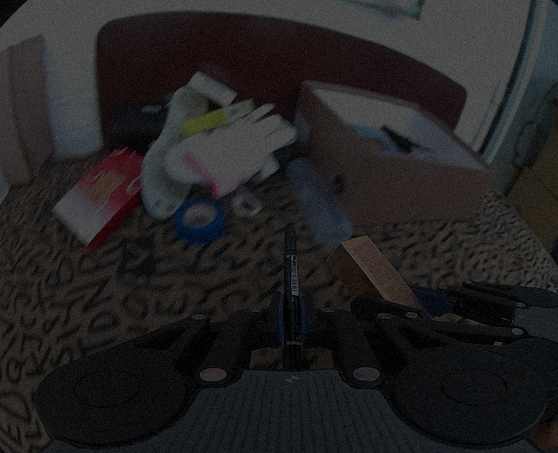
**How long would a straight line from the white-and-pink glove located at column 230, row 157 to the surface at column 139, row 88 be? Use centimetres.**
25.5 centimetres

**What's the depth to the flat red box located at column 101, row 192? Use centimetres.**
26.0 centimetres

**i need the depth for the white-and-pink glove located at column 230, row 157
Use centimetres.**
29.8 centimetres

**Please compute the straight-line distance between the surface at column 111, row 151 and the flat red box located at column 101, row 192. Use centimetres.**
9.0 centimetres

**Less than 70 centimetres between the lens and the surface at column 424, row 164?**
yes

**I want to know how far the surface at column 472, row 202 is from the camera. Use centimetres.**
38.8 centimetres

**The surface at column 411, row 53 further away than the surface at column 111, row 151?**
yes

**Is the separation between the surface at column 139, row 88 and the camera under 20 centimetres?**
no

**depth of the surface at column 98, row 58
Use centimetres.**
27.3 centimetres

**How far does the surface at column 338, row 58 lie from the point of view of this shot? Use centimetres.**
40.5 centimetres

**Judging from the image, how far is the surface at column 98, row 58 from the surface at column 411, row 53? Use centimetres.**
64.6 centimetres

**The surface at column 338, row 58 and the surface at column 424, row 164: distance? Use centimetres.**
28.8 centimetres

